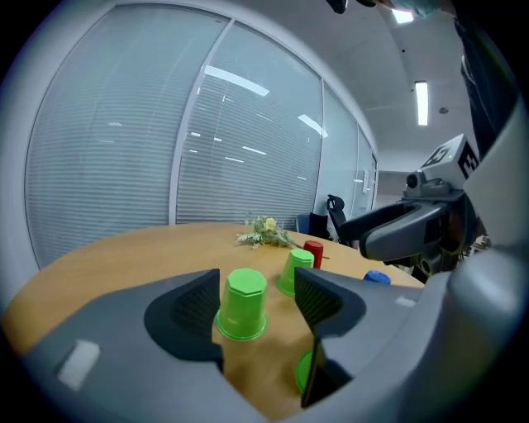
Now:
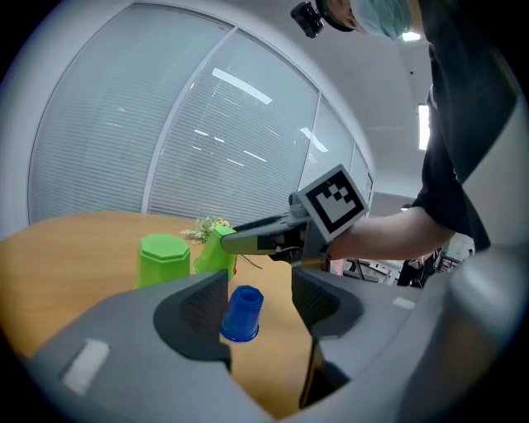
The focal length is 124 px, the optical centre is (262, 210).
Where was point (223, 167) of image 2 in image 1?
[250, 163]
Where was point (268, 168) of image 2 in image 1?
[290, 159]
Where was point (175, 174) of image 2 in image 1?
[201, 177]
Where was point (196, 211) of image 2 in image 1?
[228, 214]
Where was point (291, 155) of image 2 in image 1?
[308, 144]
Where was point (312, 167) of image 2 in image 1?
[327, 154]
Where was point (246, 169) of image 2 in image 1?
[272, 163]
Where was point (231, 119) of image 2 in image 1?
[249, 112]
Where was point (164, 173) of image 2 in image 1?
[188, 176]
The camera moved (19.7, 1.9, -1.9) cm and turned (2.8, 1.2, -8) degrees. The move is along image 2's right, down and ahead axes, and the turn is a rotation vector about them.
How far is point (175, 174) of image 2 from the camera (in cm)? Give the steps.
Same point in image 1: (201, 177)
Lens distortion: too large to triangulate
Depth by eye: about 61.1 cm
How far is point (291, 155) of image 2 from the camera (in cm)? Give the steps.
Same point in image 1: (308, 144)
Lens distortion: too large to triangulate
Depth by eye: about 101.4 cm
